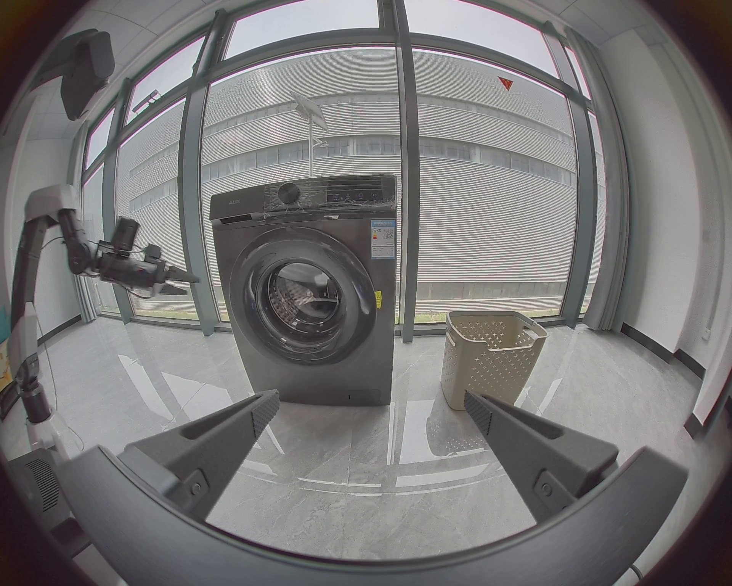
If you measured straight from the spot at pixel column 427, row 205 to the spot at pixel column 296, row 370 with a ruler, what would you get?
The spot at pixel column 427, row 205 and the spot at pixel column 296, row 370 sit about 1054 millimetres from each other.
How far is the spot at pixel column 457, row 283 from where the picture was taken?
The estimated depth of the spot at pixel column 457, row 283 from the camera is 1203 millimetres.
Could you tell me how far apart the spot at pixel column 338, row 261 and the spot at pixel column 457, row 283 really are?
The distance of the spot at pixel column 338, row 261 from the spot at pixel column 457, row 283 is about 926 millimetres.
distance from camera to the spot at pixel column 338, row 261?
Looking through the camera, the spot at pixel column 338, row 261 is about 553 millimetres away.
Depth of the spot at pixel column 296, row 370 from the viewer?
The spot at pixel column 296, row 370 lies at roughly 673 millimetres from the camera.
Please determine how far apart the spot at pixel column 216, row 137 and the spot at pixel column 392, row 133 are.
The segment joining the spot at pixel column 216, row 137 and the spot at pixel column 392, row 133 has a length of 1188 millimetres.
Work out how far the spot at pixel column 427, row 205 is from the camera's viewpoint.
Looking through the camera, the spot at pixel column 427, row 205 is about 1046 millimetres away.
